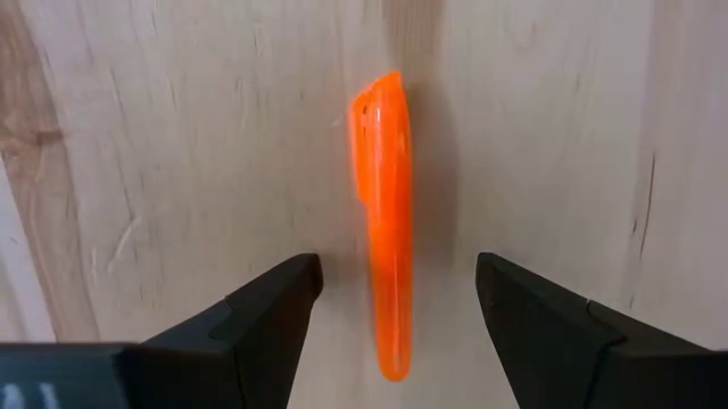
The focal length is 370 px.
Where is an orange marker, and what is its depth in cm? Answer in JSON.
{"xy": [385, 216], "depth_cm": 8.0}
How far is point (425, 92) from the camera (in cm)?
7.6
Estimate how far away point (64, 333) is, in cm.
8.6
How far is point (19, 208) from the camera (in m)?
0.077
